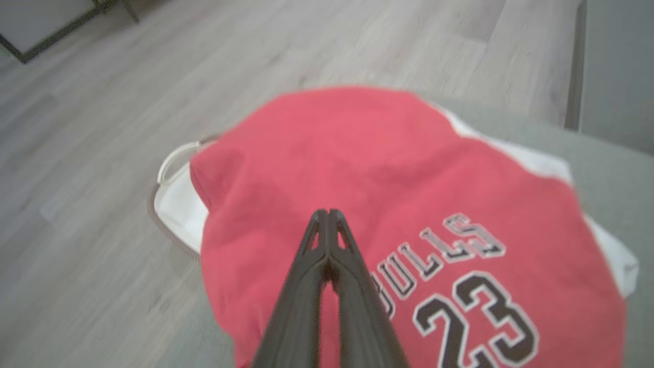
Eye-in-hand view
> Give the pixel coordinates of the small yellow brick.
No small yellow brick in this image
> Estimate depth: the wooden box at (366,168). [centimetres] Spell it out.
No wooden box visible
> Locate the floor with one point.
(76,179)
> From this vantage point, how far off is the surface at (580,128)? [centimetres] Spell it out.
Forty-eight centimetres
